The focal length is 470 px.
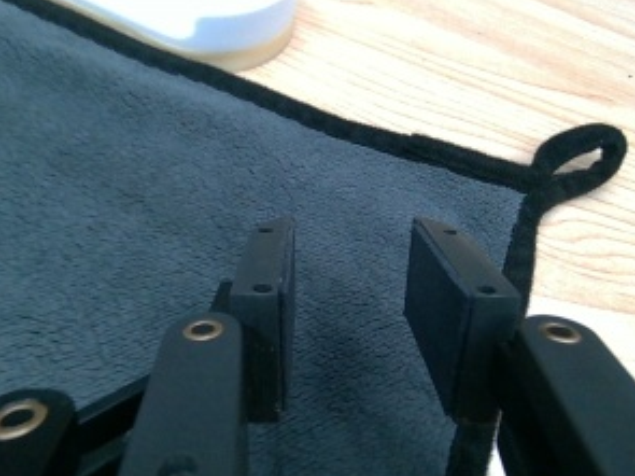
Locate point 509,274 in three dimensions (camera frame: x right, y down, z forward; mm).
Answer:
(58, 11, 142)

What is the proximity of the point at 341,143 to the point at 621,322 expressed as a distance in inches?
4.16

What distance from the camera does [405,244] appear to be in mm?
148

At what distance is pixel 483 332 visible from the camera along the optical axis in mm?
74

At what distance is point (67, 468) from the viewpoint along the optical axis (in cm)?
5.6

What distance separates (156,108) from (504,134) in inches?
5.12

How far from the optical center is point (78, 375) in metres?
0.116

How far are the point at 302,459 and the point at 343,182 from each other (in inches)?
3.41

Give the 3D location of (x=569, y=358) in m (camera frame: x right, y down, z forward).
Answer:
(0.034, 0.016, 0.064)

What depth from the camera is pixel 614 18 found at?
233 millimetres

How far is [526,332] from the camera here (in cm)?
6.9

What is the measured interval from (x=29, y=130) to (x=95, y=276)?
63 mm

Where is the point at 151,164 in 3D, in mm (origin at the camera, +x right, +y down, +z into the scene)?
(-54, -24, 153)

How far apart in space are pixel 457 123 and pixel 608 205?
6.1 cm

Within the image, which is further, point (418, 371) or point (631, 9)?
point (631, 9)

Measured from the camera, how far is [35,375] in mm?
115

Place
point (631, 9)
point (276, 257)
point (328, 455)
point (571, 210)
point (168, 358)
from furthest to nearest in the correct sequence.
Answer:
point (631, 9) → point (571, 210) → point (328, 455) → point (276, 257) → point (168, 358)

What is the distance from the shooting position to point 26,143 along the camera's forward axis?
0.500 feet

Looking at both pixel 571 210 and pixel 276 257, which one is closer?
pixel 276 257

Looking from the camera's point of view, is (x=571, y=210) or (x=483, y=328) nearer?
(x=483, y=328)

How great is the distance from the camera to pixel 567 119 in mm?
188

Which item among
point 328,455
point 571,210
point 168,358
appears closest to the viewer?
point 168,358
